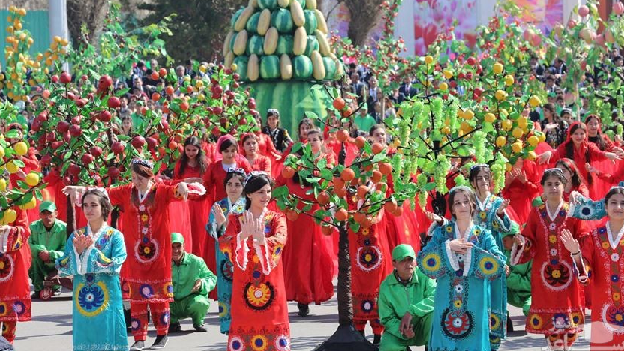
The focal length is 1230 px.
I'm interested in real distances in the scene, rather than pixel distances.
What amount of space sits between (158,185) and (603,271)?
3.11 metres

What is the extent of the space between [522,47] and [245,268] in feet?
31.8

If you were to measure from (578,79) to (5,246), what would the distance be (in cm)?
758

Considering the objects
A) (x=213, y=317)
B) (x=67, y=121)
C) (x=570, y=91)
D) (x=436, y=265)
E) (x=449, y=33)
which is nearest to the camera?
(x=436, y=265)

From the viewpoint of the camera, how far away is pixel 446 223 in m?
7.25

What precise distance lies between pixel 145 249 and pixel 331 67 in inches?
327

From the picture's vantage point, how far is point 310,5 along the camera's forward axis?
1659cm

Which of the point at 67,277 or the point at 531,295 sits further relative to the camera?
the point at 67,277

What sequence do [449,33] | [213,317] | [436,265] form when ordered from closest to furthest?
[436,265] → [213,317] → [449,33]

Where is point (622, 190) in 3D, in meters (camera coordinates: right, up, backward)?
(1.79, -0.08, -7.10)

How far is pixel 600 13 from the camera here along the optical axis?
29930 mm

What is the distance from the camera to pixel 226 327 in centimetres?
878

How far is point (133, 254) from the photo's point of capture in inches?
336

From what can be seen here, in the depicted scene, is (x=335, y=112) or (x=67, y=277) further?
(x=67, y=277)

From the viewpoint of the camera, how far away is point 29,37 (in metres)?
15.8

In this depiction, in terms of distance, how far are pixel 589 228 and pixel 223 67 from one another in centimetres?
444

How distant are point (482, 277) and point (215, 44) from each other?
22.6 metres

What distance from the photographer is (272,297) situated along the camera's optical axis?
7250mm

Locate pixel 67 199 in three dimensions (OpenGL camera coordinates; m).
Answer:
(-2.25, -0.22, -11.30)

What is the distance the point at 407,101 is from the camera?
8151 mm

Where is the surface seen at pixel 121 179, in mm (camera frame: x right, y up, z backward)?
(-1336, -29, -8597)

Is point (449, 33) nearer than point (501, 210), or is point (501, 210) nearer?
point (501, 210)

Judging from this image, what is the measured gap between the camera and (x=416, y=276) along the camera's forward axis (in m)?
8.08
